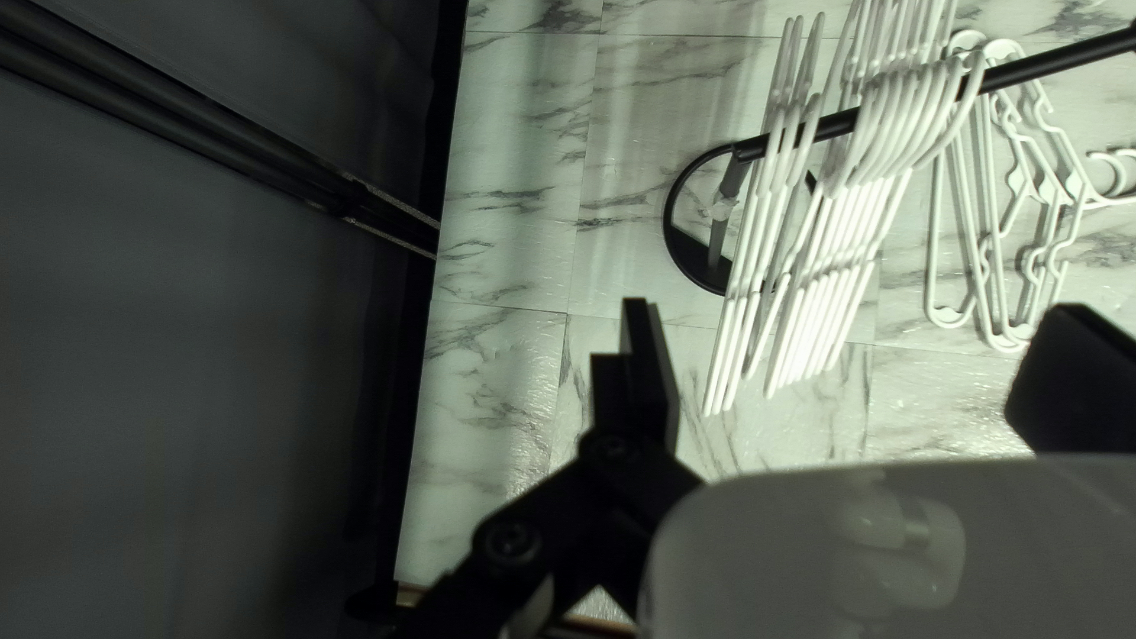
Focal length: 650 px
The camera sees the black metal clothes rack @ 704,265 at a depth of 26.2 inches.
